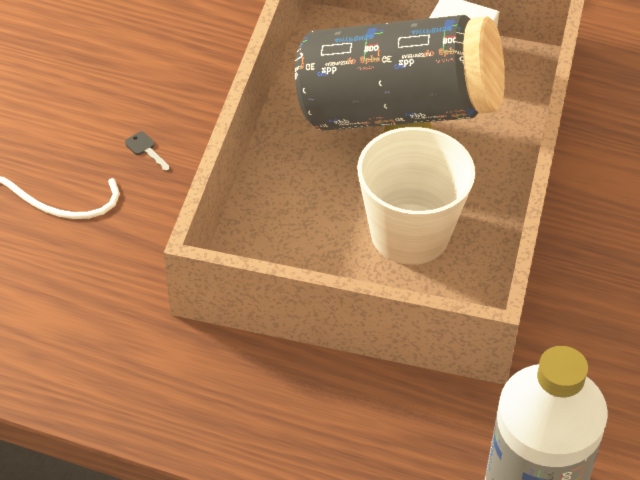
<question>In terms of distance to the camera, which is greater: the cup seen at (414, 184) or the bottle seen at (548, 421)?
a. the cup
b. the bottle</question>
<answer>a</answer>
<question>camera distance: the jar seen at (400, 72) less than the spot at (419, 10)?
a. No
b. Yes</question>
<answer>b</answer>
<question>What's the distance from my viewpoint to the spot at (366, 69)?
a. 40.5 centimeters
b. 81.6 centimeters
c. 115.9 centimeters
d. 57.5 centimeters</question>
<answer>c</answer>
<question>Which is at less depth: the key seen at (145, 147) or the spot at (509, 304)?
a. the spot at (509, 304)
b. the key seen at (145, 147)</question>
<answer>a</answer>
